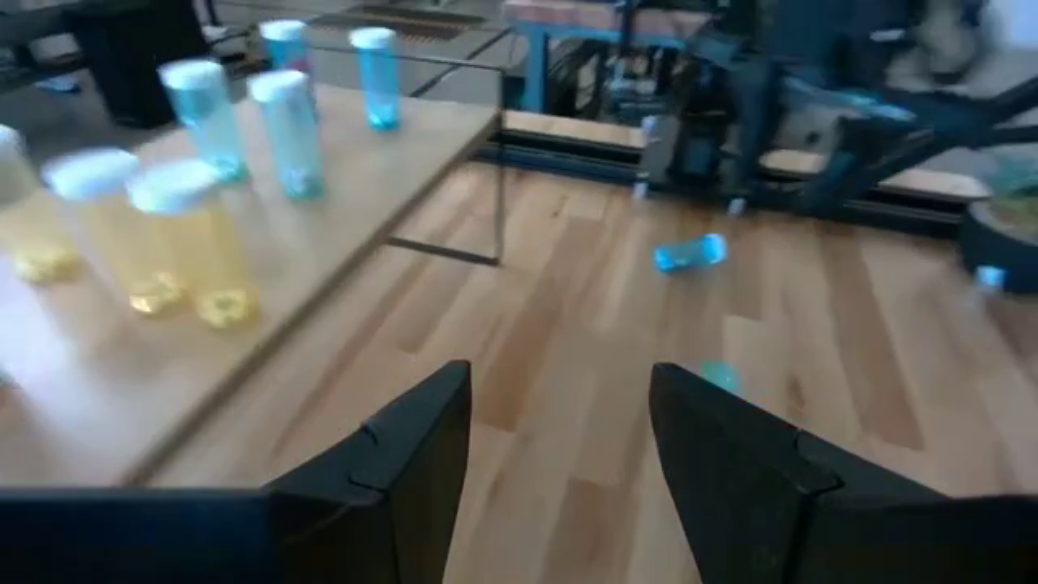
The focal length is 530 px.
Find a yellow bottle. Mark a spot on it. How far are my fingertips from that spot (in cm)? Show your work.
Where the fingertips would meet: pixel (571, 388), depth ≈ 11.0 cm
Yellow bottle: pixel (174, 192), depth ≈ 17.3 cm
Ahead = object depth − fingertip depth = 17.3 − 11.0 = 6.3 cm
Right of the fingertips ≈ -12.6 cm
Down from the fingertips ≈ -5.4 cm
Straight-line distance = √(ahead² + right² + down²) = √(6.3² + (-12.6)² + (-5.4)²) = 15.1 cm
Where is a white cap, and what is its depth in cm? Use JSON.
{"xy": [85, 176], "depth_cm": 18.2}
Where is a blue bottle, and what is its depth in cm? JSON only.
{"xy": [373, 41], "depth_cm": 33.4}
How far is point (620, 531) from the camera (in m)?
0.294
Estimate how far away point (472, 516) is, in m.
0.298
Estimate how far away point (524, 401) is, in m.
0.365
